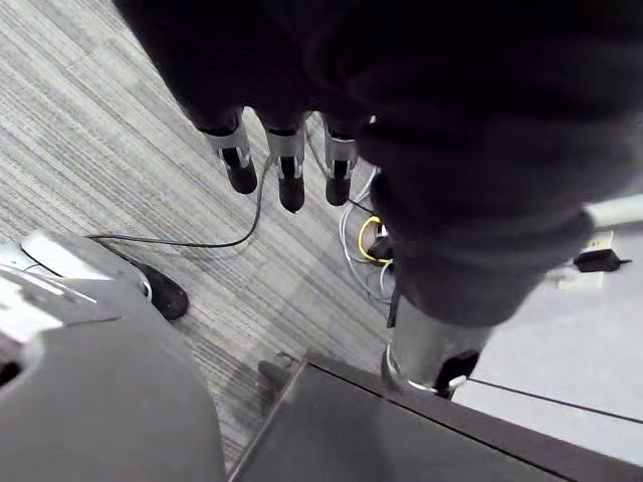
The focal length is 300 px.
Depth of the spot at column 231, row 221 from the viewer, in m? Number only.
0.603
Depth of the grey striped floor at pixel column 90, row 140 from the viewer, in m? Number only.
0.527
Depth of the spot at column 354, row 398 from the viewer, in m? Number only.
0.262
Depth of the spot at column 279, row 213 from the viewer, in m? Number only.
0.648
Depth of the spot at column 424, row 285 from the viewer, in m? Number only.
0.089
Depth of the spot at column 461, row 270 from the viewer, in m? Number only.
0.073
